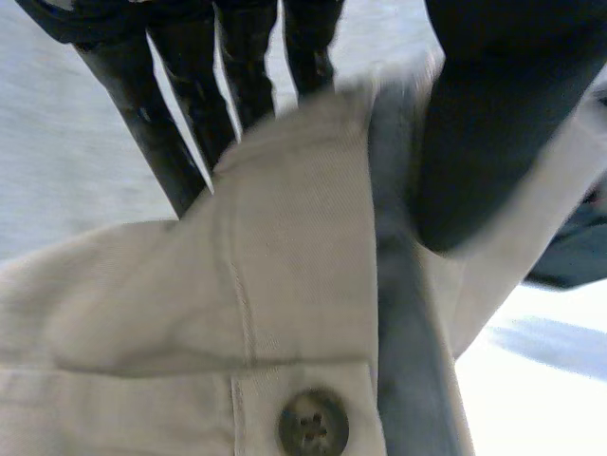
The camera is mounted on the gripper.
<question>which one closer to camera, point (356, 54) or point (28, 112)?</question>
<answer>point (28, 112)</answer>
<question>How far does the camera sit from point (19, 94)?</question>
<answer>18.3 inches</answer>
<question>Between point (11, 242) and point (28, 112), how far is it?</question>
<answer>6.7 inches</answer>
